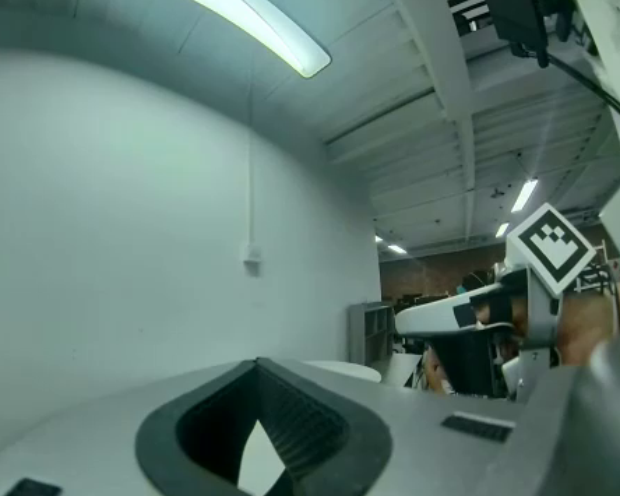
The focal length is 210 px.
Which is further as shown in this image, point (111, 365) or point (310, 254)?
point (310, 254)

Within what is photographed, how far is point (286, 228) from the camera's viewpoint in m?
1.371

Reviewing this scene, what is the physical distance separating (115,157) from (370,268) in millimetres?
2476

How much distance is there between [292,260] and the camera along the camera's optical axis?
1.363 m

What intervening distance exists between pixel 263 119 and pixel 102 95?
3.498ft

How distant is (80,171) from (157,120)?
0.454 meters

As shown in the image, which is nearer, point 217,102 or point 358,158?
point 217,102

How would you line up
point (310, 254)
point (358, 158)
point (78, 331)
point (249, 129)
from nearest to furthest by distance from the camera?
point (78, 331) < point (249, 129) < point (310, 254) < point (358, 158)

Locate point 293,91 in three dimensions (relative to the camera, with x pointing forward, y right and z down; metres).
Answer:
(1.461, -0.067, -1.225)

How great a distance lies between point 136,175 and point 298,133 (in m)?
1.441

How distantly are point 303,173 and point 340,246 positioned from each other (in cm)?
70.7

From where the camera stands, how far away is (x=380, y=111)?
1728mm

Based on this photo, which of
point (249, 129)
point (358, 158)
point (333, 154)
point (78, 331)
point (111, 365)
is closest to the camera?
point (78, 331)

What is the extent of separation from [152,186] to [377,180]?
115.92 inches

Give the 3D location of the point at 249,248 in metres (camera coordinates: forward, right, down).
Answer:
(1.037, -0.305, -0.001)

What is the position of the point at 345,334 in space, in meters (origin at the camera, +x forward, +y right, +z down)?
(1.779, 0.326, 0.737)

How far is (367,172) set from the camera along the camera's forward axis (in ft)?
9.345

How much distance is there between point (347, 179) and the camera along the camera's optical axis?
2.415 m

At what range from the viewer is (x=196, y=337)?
2.492 ft

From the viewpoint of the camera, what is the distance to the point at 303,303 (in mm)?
1381

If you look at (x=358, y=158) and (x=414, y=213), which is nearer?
(x=358, y=158)

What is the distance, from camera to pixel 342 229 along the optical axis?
204.2 centimetres

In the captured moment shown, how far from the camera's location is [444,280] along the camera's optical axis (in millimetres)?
5972
